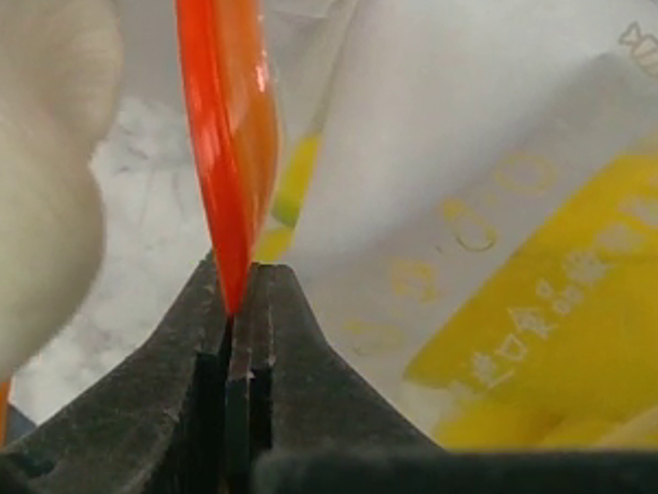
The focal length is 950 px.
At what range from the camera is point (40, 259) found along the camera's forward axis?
13.9 cm

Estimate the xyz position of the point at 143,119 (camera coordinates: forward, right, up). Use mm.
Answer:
(478, -95, 66)

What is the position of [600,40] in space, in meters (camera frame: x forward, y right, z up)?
(0.192, 0.055, 0.042)

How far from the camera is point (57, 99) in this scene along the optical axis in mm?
141

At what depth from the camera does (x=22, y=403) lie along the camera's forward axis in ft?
1.684

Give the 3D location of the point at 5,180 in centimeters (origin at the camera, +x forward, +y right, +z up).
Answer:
(13.3, -4.6, 1.0)

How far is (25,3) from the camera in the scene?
0.135m

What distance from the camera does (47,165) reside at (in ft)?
0.448

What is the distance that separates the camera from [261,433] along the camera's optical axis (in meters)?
0.086

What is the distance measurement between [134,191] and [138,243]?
0.027 meters

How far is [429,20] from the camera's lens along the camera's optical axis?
0.612 ft

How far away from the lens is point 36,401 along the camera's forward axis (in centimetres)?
50.6

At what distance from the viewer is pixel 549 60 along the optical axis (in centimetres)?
19.0
